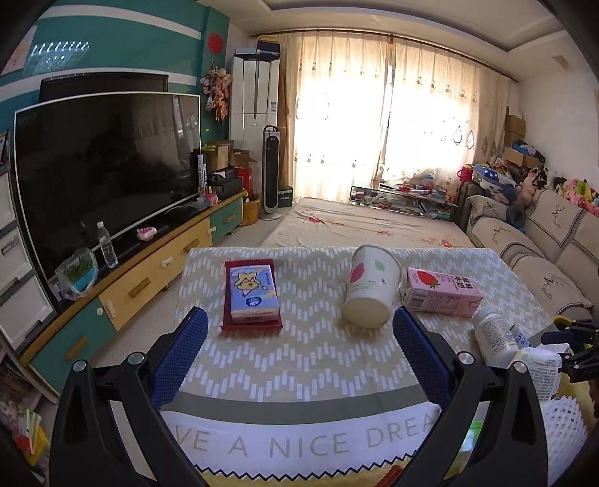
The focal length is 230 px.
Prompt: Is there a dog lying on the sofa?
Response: No, there is no dog to be seen on the sofa.

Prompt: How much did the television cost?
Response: Can't tell from the photo.

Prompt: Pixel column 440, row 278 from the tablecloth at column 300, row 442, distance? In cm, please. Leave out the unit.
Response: 27.2

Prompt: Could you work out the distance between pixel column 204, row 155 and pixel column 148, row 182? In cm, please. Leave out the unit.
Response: 53.5

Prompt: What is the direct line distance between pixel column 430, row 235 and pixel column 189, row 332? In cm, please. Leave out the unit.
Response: 212.3

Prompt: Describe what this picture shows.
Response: A gripper's dark fingers point toward a table with a patterned cloth holding a paper cup, a pink carton and other small items, in a living room with a television, a sofa and a curtained window.

